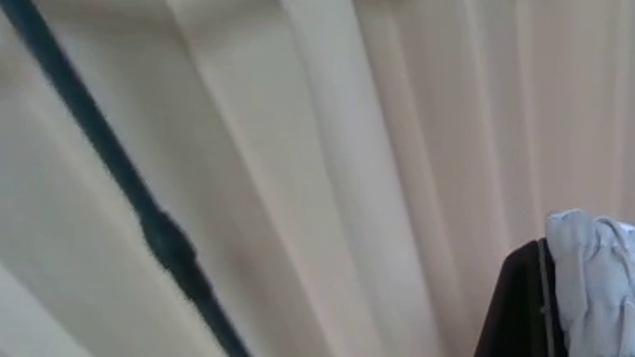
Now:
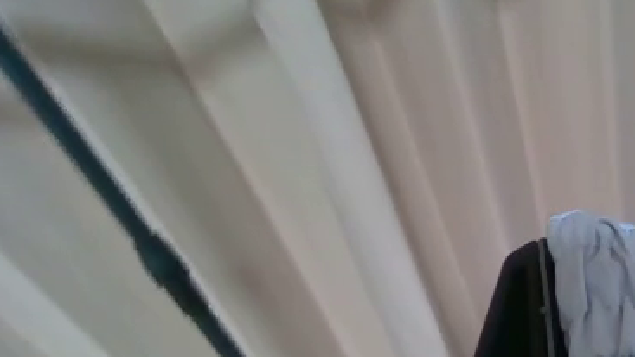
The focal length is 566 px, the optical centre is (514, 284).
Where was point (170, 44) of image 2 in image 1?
[171, 4]
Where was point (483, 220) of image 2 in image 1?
[483, 209]
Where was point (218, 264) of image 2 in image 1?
[208, 244]
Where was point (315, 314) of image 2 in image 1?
[301, 300]
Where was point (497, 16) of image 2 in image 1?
[514, 1]
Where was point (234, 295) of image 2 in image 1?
[222, 278]
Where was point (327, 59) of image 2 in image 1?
[351, 33]
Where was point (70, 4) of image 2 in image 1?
out of view
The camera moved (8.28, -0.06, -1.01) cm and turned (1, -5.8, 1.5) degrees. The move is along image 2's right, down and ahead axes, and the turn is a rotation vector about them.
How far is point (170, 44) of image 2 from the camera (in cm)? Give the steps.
Match in image 1: (171, 4)
Lens distortion: small
Corrected for the turn = (171, 4) rotated by (-1, 5.8, -1.5) degrees = (241, 38)
Disparity in x = 241 - 170 = 71 px
Pixels from centre = 241 - 514 = -273 px
Depth = (focal length * move right - pixels from centre * move ahead) / disparity = (566 * 8.28 - (-273) * (-1.01)) / 71 = (4686.48 - 275.73) / 71 = 4410.75 / 71 = 62.1 cm
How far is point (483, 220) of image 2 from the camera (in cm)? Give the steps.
Match in image 1: (483, 209)
Lens distortion: small
Corrected for the turn = (483, 209) rotated by (-1, 5.8, -1.5) degrees = (539, 219)
Disparity in x = 539 - 483 = 56 px
Pixels from centre = 539 - 514 = 25 px
Depth = (focal length * move right - pixels from centre * move ahead) / disparity = (566 * 8.28 - 25 * (-1.01)) / 56 = (4686.48 - (-25.25)) / 56 = 4711.73 / 56 = 84.1 cm
